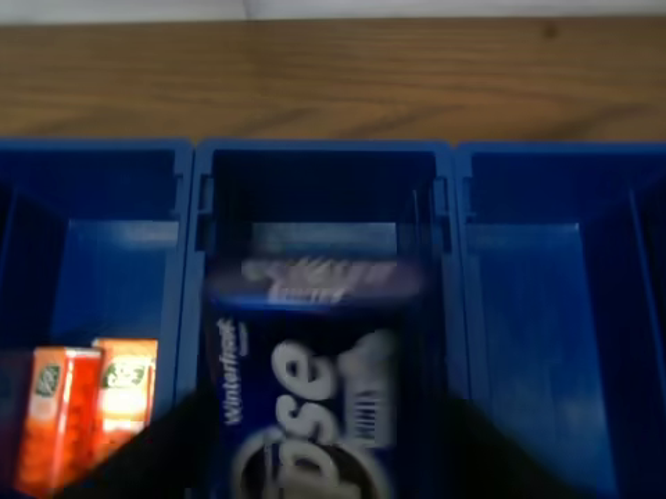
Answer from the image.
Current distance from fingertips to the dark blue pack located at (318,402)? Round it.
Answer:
About 3 cm.
